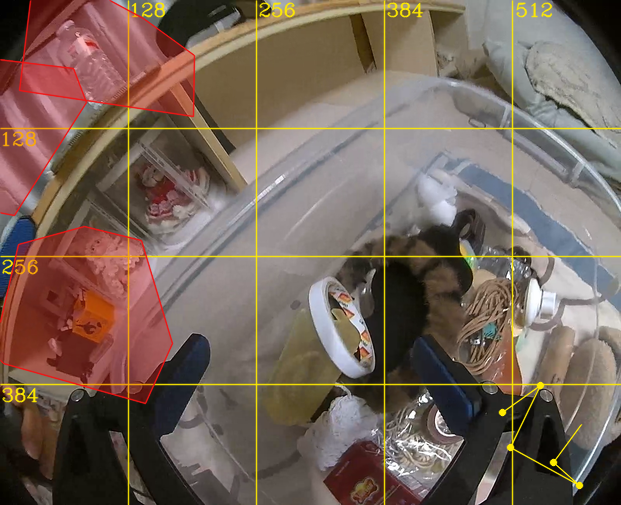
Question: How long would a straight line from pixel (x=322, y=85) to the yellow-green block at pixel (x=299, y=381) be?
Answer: 76.3 cm

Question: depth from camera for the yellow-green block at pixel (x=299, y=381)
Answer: 17.2 cm

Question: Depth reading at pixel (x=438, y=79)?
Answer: 14.9 cm

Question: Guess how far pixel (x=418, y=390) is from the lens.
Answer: 15.3 cm

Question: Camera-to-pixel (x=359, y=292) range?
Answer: 24.5 cm

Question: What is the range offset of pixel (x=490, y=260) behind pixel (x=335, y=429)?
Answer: 6.4 cm

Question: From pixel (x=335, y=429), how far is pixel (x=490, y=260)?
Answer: 23.8 cm

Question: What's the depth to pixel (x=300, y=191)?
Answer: 42.8 cm

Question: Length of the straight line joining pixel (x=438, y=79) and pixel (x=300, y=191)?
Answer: 31.4 cm

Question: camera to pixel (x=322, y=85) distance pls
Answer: 57.9 cm

